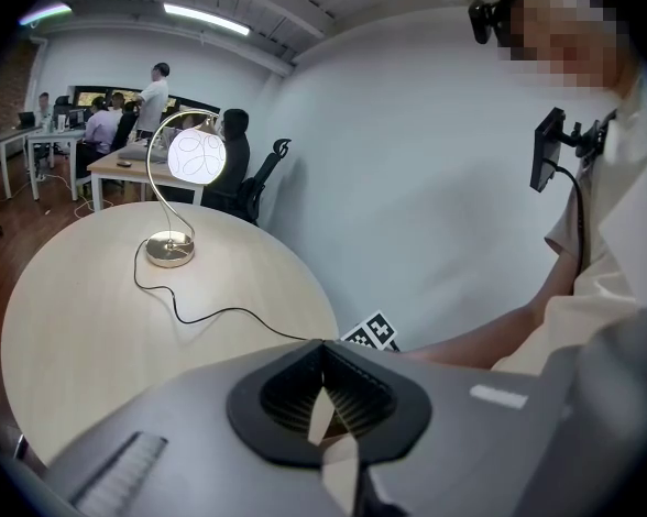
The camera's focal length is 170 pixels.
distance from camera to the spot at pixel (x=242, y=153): 1095mm
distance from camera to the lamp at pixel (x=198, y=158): 258mm
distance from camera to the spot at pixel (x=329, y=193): 1060mm
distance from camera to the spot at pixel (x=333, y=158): 1045mm
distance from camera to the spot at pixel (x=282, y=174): 1598mm
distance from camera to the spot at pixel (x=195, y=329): 296mm
